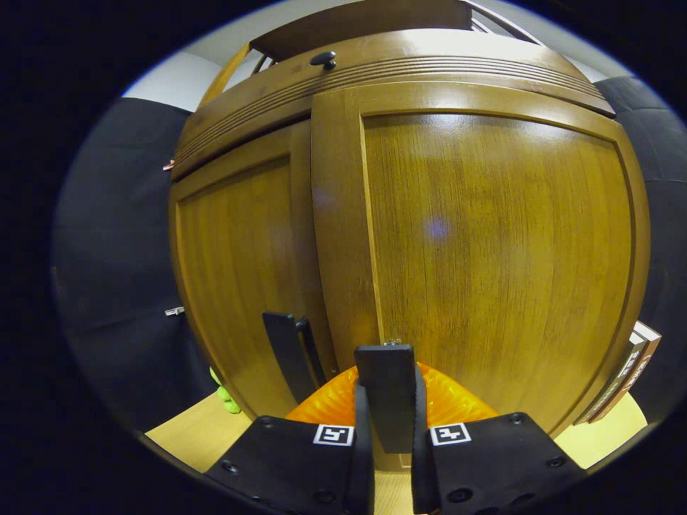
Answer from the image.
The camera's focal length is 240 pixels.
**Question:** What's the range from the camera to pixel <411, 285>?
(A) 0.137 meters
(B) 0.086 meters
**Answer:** A

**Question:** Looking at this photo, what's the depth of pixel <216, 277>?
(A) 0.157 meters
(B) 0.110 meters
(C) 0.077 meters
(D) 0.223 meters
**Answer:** D

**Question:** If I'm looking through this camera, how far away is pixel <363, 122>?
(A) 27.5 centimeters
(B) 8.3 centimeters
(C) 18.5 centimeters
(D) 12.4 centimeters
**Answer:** D

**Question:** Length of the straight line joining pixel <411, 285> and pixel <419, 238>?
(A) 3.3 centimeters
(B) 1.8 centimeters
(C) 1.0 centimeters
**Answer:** A

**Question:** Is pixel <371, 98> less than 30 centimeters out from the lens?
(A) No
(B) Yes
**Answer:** B

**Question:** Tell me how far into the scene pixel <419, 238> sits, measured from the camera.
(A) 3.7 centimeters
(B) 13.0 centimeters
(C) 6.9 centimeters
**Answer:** B

